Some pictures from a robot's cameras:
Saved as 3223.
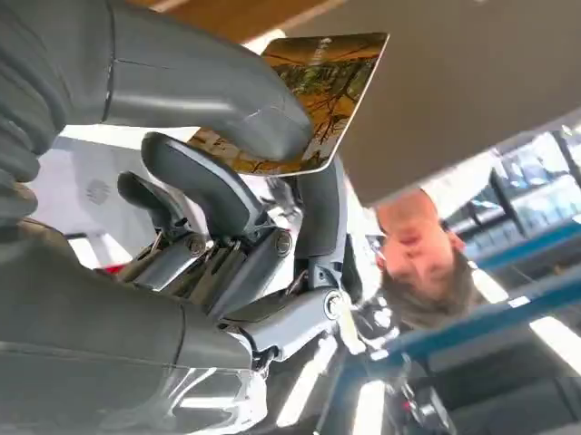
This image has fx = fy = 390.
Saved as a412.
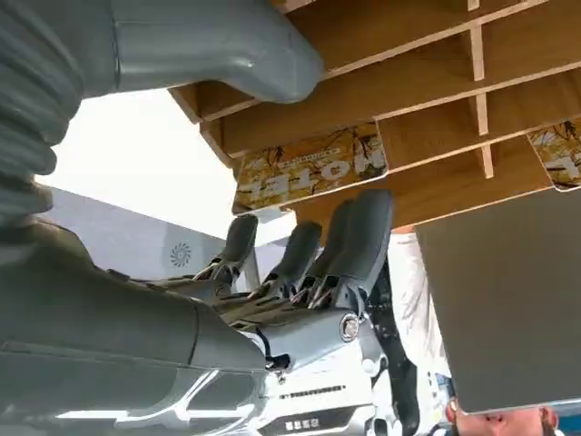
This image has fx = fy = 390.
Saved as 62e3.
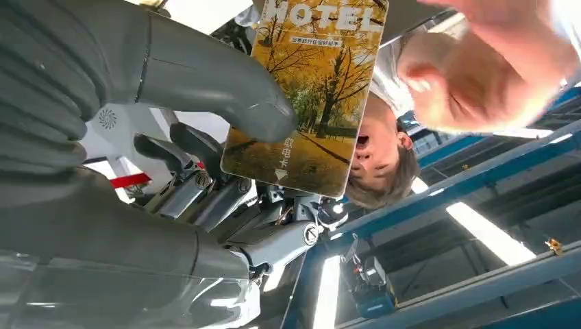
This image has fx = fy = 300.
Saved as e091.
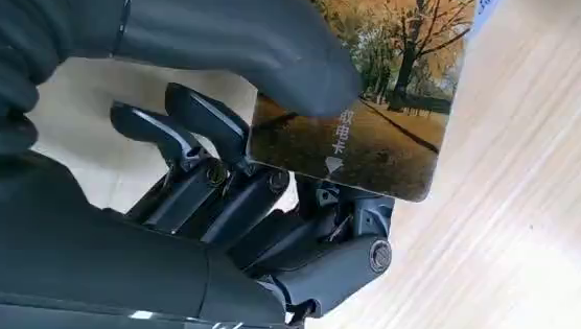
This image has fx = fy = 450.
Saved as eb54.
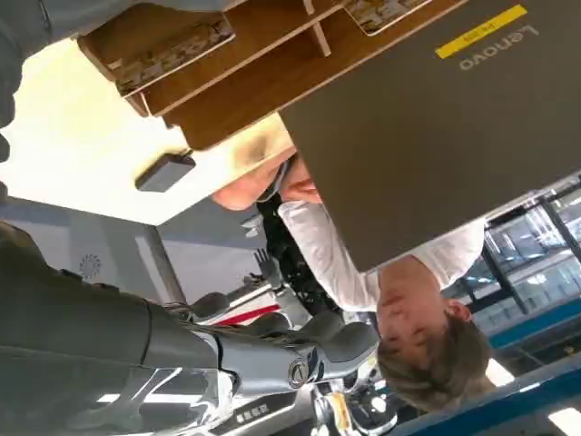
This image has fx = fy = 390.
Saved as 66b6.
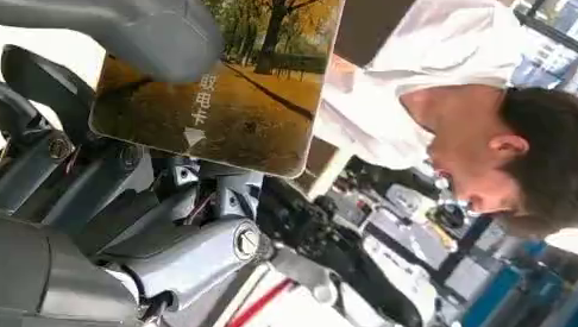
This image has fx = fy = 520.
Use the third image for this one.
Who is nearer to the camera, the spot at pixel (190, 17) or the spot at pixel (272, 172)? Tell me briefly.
The spot at pixel (272, 172) is nearer.
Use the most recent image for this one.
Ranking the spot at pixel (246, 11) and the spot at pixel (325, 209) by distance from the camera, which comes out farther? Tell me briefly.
I'd go with the spot at pixel (325, 209).
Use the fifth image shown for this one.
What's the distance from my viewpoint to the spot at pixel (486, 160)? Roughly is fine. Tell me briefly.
The spot at pixel (486, 160) sits about 0.29 metres away.
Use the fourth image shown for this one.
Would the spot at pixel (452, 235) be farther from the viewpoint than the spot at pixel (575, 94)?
Yes
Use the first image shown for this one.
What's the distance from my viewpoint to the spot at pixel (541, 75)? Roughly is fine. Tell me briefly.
Maybe 0.27 metres.
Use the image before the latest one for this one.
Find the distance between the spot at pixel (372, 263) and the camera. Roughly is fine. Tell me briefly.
I'd estimate 0.29 metres.
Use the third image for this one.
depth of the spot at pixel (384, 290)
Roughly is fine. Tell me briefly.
About 2.24 metres from the camera.
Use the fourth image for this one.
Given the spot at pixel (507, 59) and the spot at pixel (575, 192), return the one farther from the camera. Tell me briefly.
The spot at pixel (575, 192) lies farther out.
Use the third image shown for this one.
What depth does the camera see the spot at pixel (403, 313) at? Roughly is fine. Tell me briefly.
It's about 2.23 metres away.
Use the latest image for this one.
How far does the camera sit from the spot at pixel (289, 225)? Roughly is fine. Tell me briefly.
Roughly 2.22 metres.
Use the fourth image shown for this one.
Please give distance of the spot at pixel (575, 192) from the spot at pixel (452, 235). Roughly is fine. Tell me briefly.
Best guess: 0.08 metres.
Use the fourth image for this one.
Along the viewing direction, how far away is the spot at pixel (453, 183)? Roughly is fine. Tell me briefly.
Maybe 0.23 metres.
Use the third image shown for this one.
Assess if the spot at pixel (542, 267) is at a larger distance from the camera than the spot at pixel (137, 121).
Yes
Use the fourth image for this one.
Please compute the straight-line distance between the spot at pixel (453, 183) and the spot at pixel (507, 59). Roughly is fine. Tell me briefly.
0.07 metres
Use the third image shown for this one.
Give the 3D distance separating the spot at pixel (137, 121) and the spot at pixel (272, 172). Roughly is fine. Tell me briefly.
Around 1.50 metres, point to point.
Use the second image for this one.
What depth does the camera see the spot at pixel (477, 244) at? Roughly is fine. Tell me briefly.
I'd estimate 0.27 metres.
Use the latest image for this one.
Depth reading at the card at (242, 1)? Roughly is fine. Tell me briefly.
It's 0.12 metres away.
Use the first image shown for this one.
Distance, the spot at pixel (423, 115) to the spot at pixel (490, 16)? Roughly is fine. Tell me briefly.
~0.09 metres
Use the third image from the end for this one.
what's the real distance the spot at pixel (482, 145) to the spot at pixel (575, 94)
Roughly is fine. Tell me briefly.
They're about 0.05 metres apart.
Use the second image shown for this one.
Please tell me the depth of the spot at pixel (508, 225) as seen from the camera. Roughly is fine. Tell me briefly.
Estimated at 0.27 metres.
